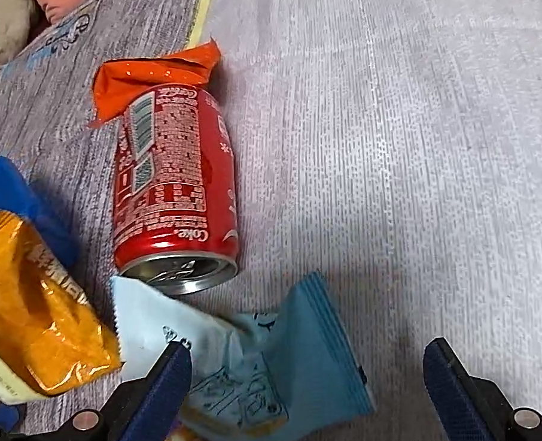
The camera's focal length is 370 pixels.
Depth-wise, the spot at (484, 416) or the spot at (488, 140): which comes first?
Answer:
spot at (484, 416)
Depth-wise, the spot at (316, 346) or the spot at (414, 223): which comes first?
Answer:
spot at (316, 346)
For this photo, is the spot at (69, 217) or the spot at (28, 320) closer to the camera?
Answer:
spot at (28, 320)
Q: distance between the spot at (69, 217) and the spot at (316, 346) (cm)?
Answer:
22
